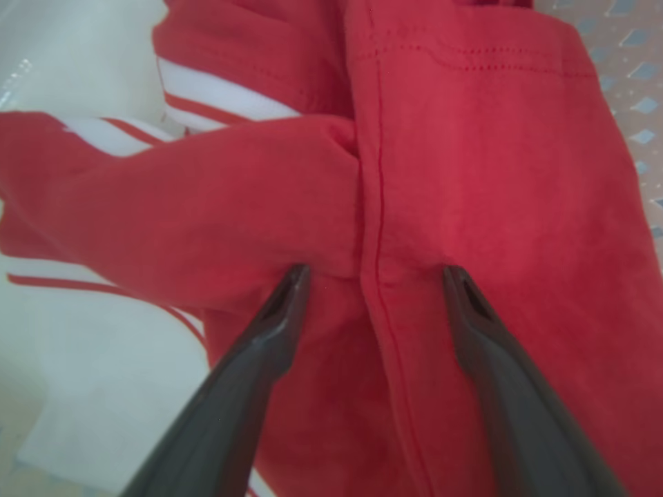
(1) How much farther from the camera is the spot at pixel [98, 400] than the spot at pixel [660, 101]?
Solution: 1.1 inches
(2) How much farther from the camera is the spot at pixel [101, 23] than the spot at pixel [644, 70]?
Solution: 1.0 inches
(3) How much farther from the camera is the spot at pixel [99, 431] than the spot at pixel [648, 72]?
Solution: 1.0 inches
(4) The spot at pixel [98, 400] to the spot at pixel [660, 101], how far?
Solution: 9.3 inches
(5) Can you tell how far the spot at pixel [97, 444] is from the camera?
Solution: 5.0 inches
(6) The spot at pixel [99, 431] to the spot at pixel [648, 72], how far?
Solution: 9.5 inches
